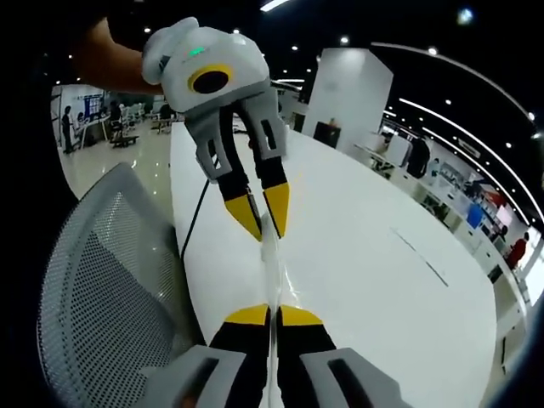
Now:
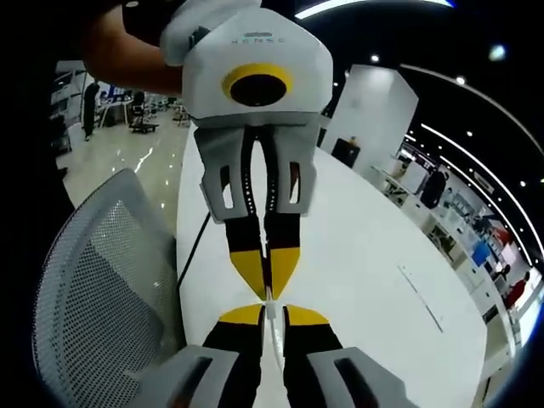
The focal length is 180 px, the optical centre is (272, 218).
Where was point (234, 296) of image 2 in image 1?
[238, 269]
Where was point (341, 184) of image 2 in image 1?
[325, 162]
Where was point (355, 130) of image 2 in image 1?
[333, 112]
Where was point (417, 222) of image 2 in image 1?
[407, 191]
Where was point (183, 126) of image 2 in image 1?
[163, 133]
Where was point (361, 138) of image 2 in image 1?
[340, 119]
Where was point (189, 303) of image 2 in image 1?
[196, 282]
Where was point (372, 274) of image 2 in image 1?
[368, 237]
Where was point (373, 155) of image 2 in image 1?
[354, 133]
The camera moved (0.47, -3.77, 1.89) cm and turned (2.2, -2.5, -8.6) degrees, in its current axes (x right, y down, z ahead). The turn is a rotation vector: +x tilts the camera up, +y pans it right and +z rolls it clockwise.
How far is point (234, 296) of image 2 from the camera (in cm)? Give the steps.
In image 1: (238, 269)
Lens distortion: too large to triangulate
Estimated depth: about 25.9 cm
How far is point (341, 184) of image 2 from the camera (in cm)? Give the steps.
In image 1: (325, 162)
Lens distortion: small
With the camera's turn undone = (325, 162) rotated by (-2.2, 2.5, 8.6) degrees = (340, 178)
Shift in y = 178 - 184 = -6 px, too small to triangulate
Estimated depth: about 90.1 cm
